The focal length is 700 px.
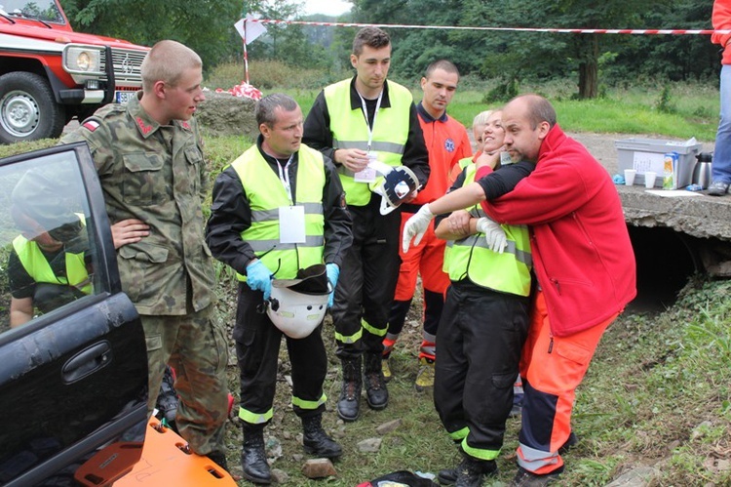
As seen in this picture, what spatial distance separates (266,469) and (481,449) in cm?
116

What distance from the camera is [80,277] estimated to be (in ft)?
8.10

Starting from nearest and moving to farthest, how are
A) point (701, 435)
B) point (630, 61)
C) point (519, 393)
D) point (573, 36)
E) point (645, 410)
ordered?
point (701, 435) → point (645, 410) → point (519, 393) → point (573, 36) → point (630, 61)

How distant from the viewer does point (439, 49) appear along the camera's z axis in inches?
1340

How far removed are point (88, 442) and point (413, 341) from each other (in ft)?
11.4

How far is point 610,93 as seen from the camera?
23.3 m

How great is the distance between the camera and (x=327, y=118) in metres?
4.42

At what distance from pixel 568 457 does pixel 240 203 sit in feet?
6.83

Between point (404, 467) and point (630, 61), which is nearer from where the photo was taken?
point (404, 467)

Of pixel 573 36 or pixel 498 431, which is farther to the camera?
pixel 573 36

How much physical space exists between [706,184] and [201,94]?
399 centimetres

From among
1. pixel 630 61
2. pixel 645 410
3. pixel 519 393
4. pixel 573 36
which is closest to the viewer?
pixel 645 410

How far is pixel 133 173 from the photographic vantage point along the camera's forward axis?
300 cm

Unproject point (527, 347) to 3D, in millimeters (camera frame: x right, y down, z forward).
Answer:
(833, 535, 3602)

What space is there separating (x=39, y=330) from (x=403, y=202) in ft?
8.97

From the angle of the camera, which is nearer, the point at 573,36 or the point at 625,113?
the point at 625,113

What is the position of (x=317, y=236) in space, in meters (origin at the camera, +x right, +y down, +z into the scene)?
(-0.25, -0.04, 3.62)

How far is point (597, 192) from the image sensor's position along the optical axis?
10.4ft

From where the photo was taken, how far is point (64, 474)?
2.27 m

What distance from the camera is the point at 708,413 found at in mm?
3361

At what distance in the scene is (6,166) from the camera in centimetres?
231

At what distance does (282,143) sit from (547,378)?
5.55ft

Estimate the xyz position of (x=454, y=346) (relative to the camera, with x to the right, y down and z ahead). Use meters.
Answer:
(0.45, 0.52, 3.53)
